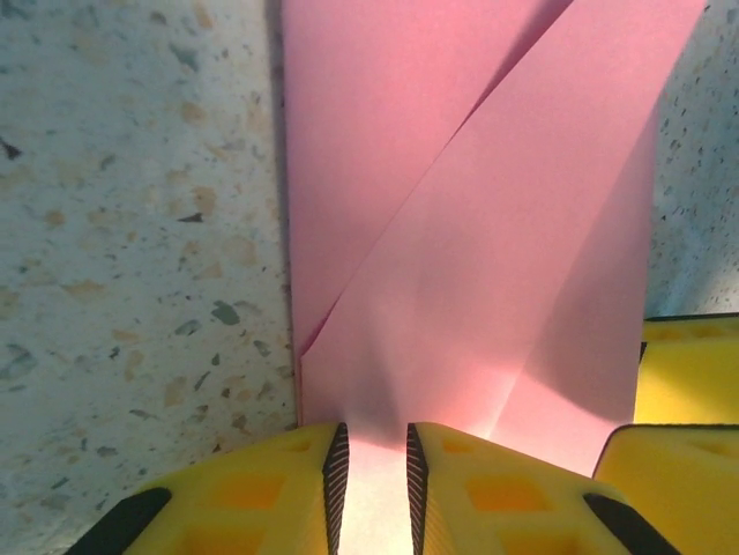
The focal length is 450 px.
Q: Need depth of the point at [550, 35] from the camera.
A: 3.2 in
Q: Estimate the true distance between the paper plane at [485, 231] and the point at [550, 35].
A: 1.5 in
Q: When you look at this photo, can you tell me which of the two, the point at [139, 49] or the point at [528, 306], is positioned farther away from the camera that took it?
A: The point at [528, 306]
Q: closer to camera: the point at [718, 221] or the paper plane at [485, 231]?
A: The paper plane at [485, 231]
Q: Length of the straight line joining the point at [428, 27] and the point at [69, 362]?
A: 2.8 in
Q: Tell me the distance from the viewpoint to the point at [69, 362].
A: 2.4 in
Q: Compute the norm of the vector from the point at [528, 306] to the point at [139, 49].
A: 3.5 in
